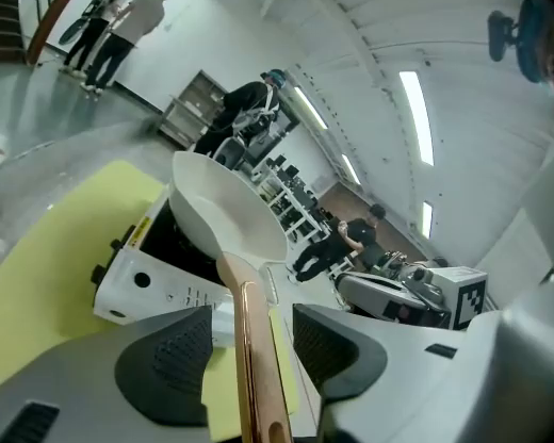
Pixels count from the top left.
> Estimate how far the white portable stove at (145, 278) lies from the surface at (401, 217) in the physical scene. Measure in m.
about 5.24 metres
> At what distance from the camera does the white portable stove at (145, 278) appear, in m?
about 0.17 metres
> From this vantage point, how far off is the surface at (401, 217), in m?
about 3.97 metres
